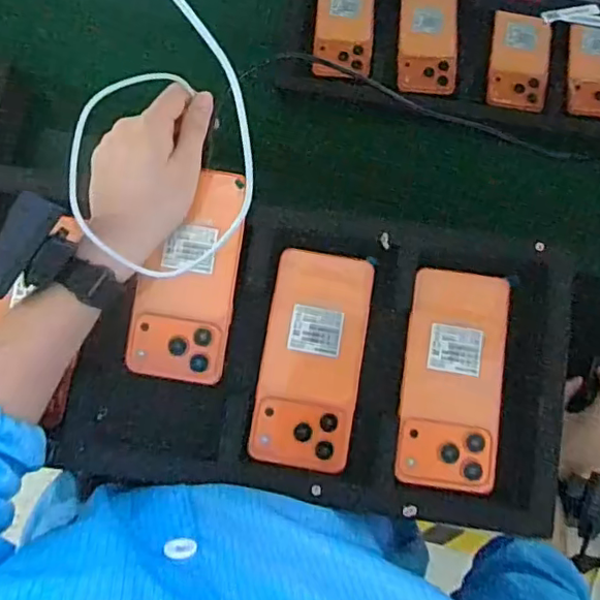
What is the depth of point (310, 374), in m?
0.457
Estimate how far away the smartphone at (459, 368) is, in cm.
45.3
